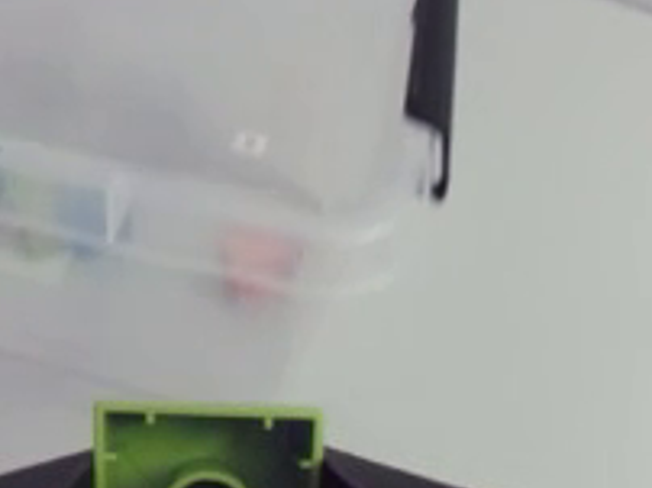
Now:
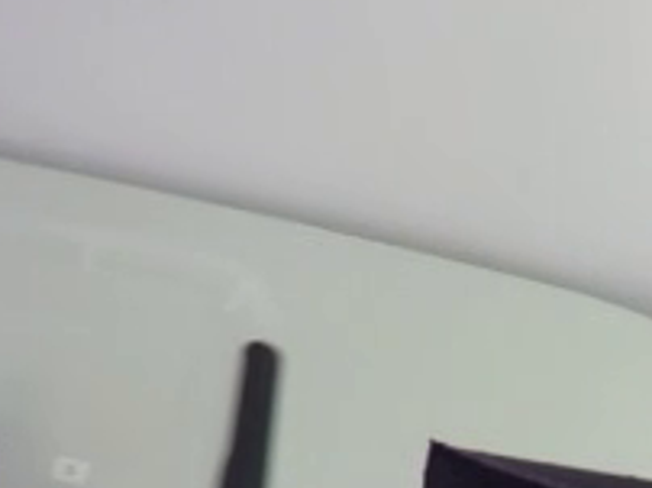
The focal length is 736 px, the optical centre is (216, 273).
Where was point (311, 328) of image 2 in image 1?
[478, 42]
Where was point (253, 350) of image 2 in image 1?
out of view
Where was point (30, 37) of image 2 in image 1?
out of view
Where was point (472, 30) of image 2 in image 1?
out of view
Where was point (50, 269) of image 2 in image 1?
out of view
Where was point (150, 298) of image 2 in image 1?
out of view
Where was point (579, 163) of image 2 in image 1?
out of view
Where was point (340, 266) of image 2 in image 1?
out of view
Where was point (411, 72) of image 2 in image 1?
out of view
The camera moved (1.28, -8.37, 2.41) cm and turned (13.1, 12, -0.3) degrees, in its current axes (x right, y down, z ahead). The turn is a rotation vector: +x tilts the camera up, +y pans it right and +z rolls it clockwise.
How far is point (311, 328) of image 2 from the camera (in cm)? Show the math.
In image 1: (478, 42)
Lens distortion: too large to triangulate
Estimated depth ≈ 50.5 cm
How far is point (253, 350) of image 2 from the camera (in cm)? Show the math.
In image 1: out of view, so can't triangulate
Estimated depth ≈ 23.4 cm
